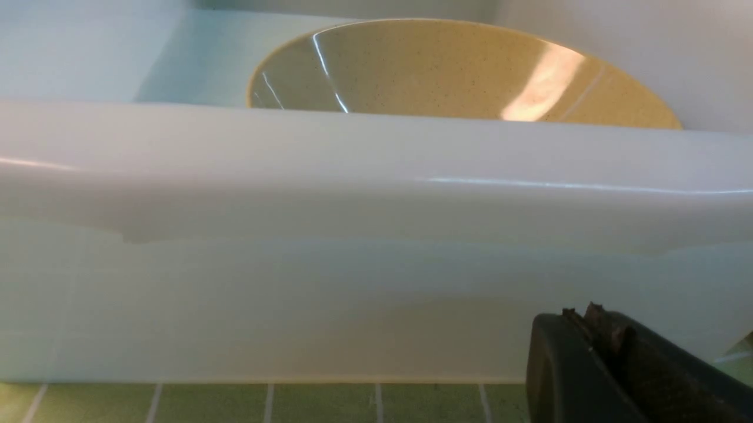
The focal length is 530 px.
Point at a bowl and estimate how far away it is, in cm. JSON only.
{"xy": [440, 68], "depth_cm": 37.2}
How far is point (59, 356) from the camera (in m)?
0.202
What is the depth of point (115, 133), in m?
0.138
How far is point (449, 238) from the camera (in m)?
0.159
